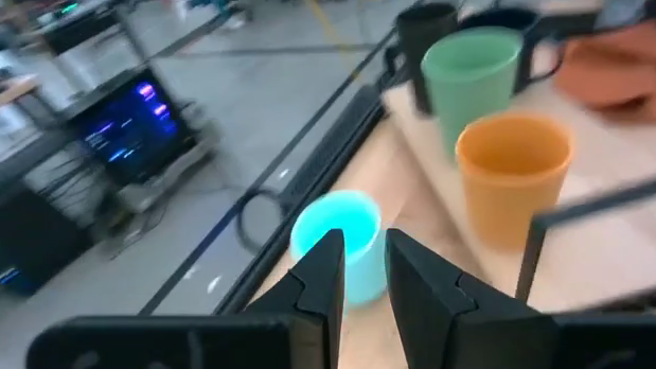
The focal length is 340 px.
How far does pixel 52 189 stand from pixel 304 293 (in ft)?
8.462

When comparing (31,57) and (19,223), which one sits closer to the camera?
(19,223)

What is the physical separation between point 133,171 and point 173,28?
10.023ft

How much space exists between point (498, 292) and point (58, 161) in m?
2.645

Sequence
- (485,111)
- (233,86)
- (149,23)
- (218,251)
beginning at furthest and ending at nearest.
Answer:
(149,23) > (233,86) > (218,251) > (485,111)

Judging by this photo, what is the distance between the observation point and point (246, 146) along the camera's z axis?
7.617 ft

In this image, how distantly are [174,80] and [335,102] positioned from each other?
2163 mm

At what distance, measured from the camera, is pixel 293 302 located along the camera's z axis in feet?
0.202

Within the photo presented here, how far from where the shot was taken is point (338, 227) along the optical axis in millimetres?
354

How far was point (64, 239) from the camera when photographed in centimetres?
195.1

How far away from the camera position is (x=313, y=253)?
85mm

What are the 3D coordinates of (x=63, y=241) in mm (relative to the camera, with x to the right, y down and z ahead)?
(-1504, 322, 1947)

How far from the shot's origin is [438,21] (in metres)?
0.379

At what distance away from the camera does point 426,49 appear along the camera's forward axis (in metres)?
0.402

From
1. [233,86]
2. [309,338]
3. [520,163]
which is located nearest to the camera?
[309,338]

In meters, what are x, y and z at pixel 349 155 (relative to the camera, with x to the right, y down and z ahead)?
(0.033, -0.045, 0.529)

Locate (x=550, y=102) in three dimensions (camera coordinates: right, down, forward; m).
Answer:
(0.281, -0.104, 0.425)

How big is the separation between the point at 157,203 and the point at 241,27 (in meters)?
3.178

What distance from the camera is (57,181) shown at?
2.081 metres

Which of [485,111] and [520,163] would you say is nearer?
[520,163]

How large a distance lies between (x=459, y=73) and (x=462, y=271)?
1.127 ft

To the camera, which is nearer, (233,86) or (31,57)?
(31,57)

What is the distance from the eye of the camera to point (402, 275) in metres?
0.084
